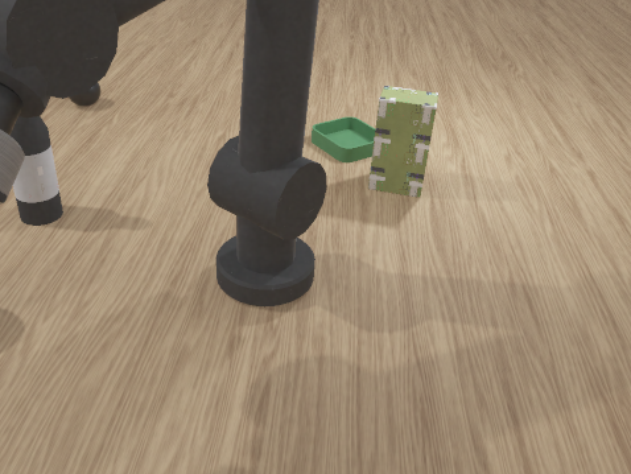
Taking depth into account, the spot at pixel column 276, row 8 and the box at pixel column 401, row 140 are 16.8 in apart.
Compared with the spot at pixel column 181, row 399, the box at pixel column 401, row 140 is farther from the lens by 12.9 in.
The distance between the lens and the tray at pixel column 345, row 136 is 47.8 in.
